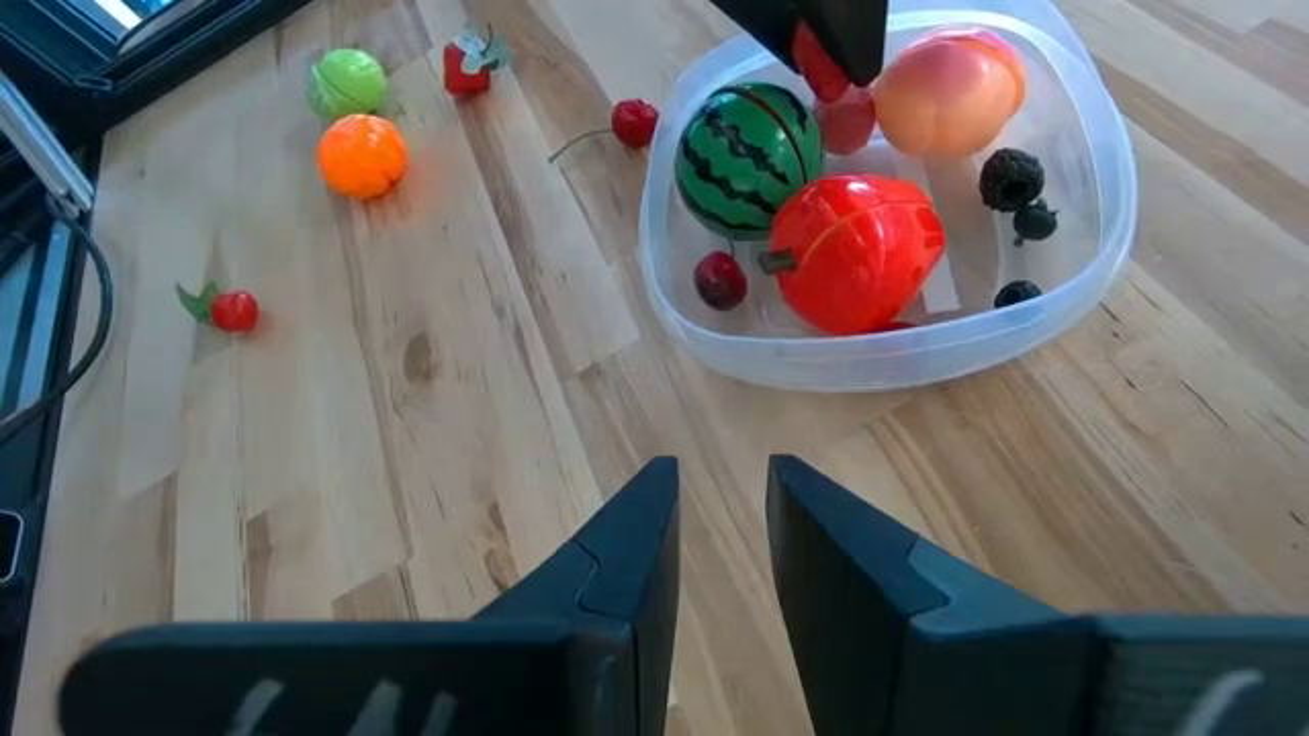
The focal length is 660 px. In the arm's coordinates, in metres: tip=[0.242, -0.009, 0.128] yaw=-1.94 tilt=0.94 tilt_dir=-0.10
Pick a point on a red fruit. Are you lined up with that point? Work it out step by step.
Red fruit: pixel (855, 250)
Where the gripper would land if lowered vertically: (839, 625)
Offset right in the image ≈ 0.027 m
Offset up in the image ≈ 0.124 m
Image right, in the arm's axes = (cos(yaw), sin(yaw)) = (cos(-1.94), sin(-1.94)) = (-0.361, -0.933)
Image up, in the arm's axes = (-sin(yaw), cos(yaw)) = (0.933, -0.361)
Move = offset right × image right + offset up × image up = 0.027 × (-0.361, -0.933) + 0.124 × (0.933, -0.361) = (0.106, -0.070) m
Target = tip + move = (0.242, -0.009) + (0.106, -0.070) = (0.348, -0.079) m
Distance to move = √(0.106² + (-0.070)²) = 0.127 m
Lined up (within 0.02 m)? 0.127 ≥ 0.02, so no
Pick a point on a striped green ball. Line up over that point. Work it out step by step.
Striped green ball: pixel (747, 158)
Where the gripper would land if lowered vertically: (839, 625)
Offset right in the image ≈ -0.008 m
Offset up in the image ≈ 0.174 m
Image right, in the arm's axes = (cos(yaw), sin(yaw)) = (cos(-1.94), sin(-1.94)) = (-0.361, -0.933)
Image up, in the arm's axes = (-sin(yaw), cos(yaw)) = (0.933, -0.361)
Move = offset right × image right + offset up × image up = -0.008 × (-0.361, -0.933) + 0.174 × (0.933, -0.361) = (0.165, -0.055) m
Target = tip + move = (0.242, -0.009) + (0.165, -0.055) = (0.407, -0.064) m
Distance to move = √(0.165² + (-0.055)²) = 0.174 m
Lined up to begin with (within 0.02 m)? 0.174 ≥ 0.02, so no
